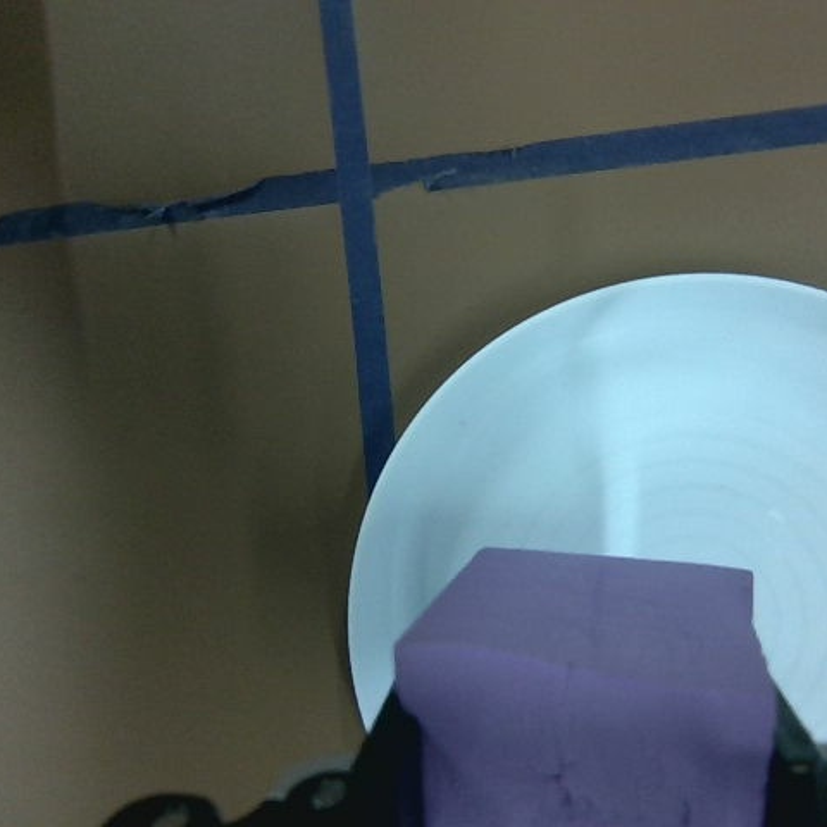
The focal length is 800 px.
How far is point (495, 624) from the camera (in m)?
0.14
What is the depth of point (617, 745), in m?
0.13
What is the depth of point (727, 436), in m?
0.22
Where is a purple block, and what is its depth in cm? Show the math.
Pixel: (588, 690)
Endpoints: (397, 688), (774, 688)
Size in the image = 774 - 397 = 377 px
Real size ~ 6.2 cm
Distance = focal length * real size / size in the image = 800 * 6.2 / 377 = 13.2 cm
